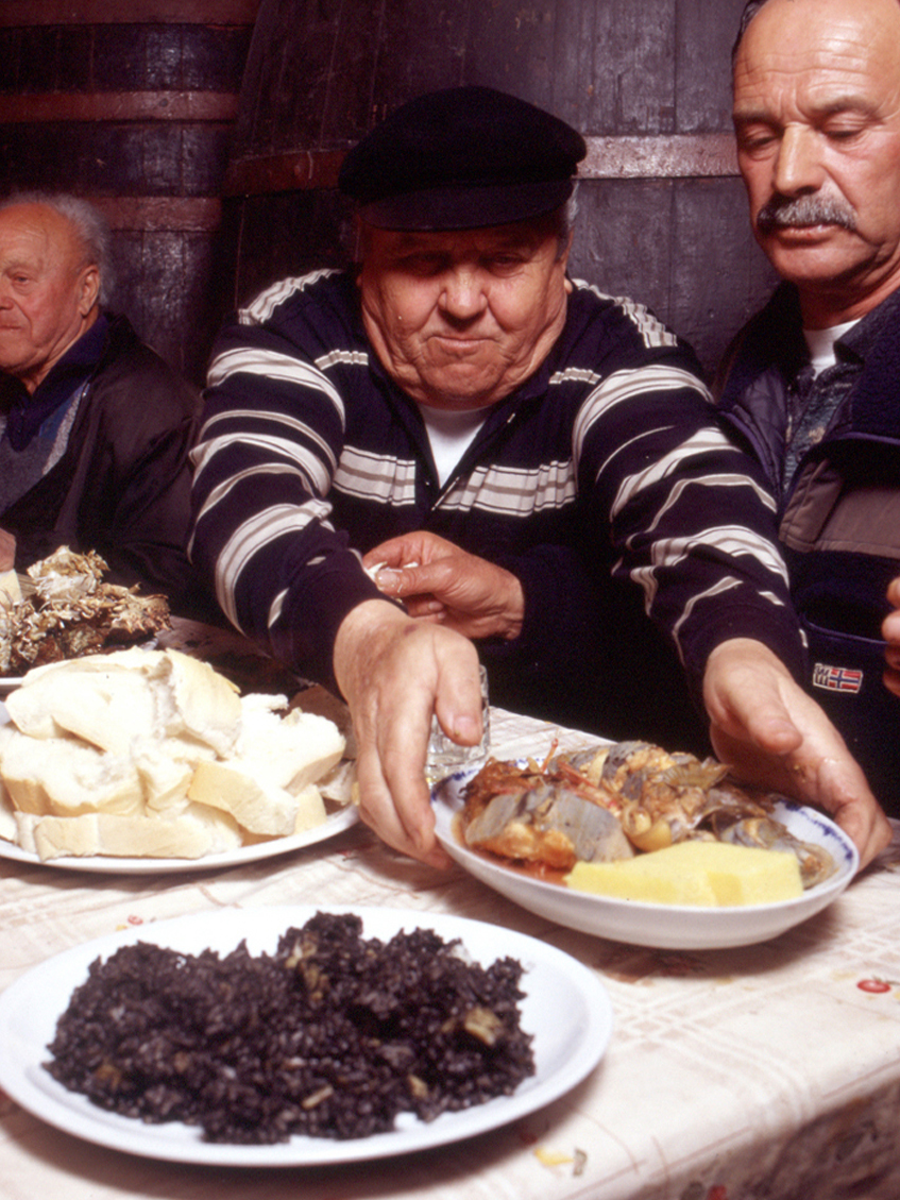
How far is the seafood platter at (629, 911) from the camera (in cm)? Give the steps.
Edge pixels: (435, 831), (859, 866)
True size ≈ 31.6 cm
Size in the image = √((859 − 435)² + (866 − 831)²) = 425 px
Focal length ≈ 1390 px
Distance from the camera = focal length × true size ÷ size in the image = 1390 × 31.6 ÷ 425 = 103.4 cm
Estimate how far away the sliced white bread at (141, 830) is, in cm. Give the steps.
Edge pixels: (18, 831), (238, 831)
True size ≈ 17.8 cm
Size in the image = 238 − 18 = 220 px
Distance from the camera = focal length × true size ÷ size in the image = 1390 × 17.8 ÷ 220 = 112.5 cm
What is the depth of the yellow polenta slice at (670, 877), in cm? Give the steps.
Edge pixels: (564, 879), (802, 880)
True size ≈ 16.2 cm
Size in the image = √((802 − 564)² + (880 − 879)²) = 238 px
Distance from the camera = focal length × true size ÷ size in the image = 1390 × 16.2 ÷ 238 = 94.6 cm
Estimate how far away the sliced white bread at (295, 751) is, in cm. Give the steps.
Edge pixels: (241, 705), (342, 756)
True size ≈ 9.7 cm
Size in the image = √((342 − 241)² + (756 − 705)²) = 113 px
Distance from the camera = focal length × true size ÷ size in the image = 1390 × 9.7 ÷ 113 = 119.3 cm
